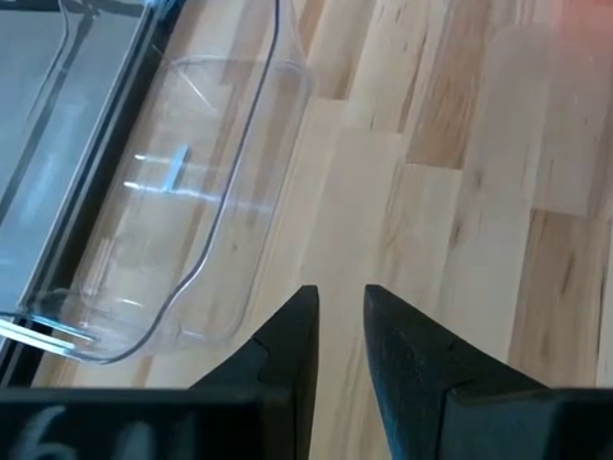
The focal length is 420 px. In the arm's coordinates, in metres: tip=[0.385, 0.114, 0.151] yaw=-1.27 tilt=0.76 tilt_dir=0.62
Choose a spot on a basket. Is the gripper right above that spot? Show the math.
Basket: at (139, 206)
Spot straight below the gripper: (398, 353)
Error right in the picture ≈ -0.196 m
Error up in the picture ≈ 0.118 m
Picture right, in the arm's axes = (cos(yaw), sin(yaw)) = (cos(-1.27), sin(-1.27)) = (0.296, -0.955)
Picture up, in the arm's axes = (-sin(yaw), cos(yaw)) = (0.955, 0.296)
Move = error right · picture right + error up · picture up = -0.196 · (0.296, -0.955) + 0.118 · (0.955, 0.296) = (0.055, 0.222) m
Goal = tip + move = (0.385, 0.114) + (0.055, 0.222) = (0.440, 0.336) m
Length of the move = √(0.055² + 0.222²) = 0.229 m
Lined up (within 0.02 m)? 0.229 ≥ 0.02, so no
